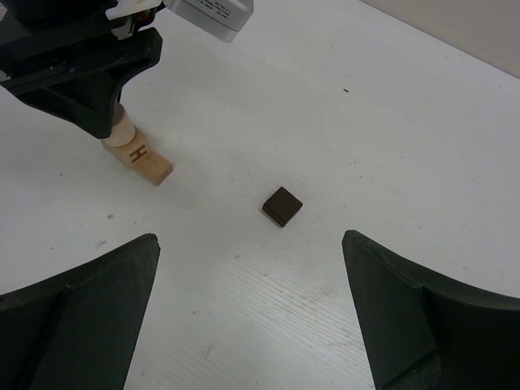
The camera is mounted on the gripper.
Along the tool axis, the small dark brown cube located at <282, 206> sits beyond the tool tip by 5 inches.
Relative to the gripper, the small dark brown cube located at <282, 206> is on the right.
